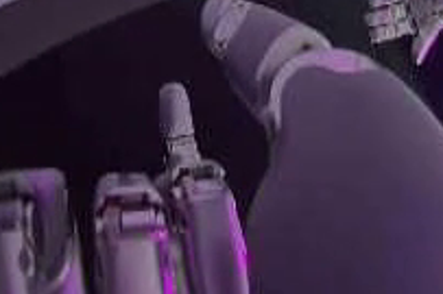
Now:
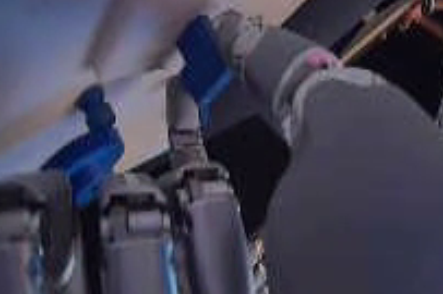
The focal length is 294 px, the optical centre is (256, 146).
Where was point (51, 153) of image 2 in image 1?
out of view
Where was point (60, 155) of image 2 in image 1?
out of view
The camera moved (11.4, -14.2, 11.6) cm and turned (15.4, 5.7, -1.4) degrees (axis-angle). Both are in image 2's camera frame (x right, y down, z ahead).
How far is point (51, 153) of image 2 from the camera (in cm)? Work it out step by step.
Match in image 1: out of view, so can't triangulate
Depth: about 14.0 cm
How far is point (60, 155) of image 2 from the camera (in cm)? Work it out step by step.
Match in image 1: out of view, so can't triangulate
Depth: about 14.3 cm
